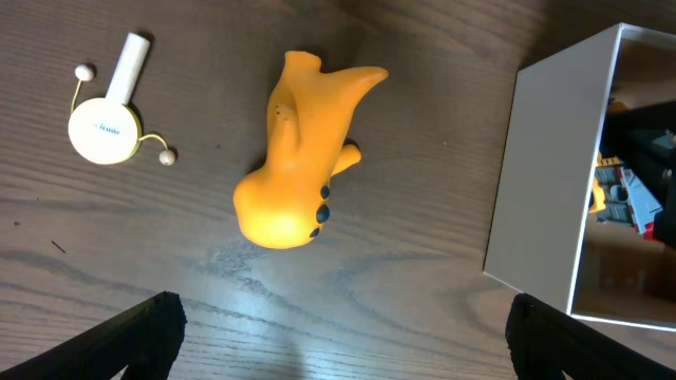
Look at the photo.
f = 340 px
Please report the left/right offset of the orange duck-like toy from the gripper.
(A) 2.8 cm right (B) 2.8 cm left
B

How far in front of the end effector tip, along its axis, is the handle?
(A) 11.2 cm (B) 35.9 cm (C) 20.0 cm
C

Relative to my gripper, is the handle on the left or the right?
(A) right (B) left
B

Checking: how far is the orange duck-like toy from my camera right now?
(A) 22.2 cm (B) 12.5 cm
A

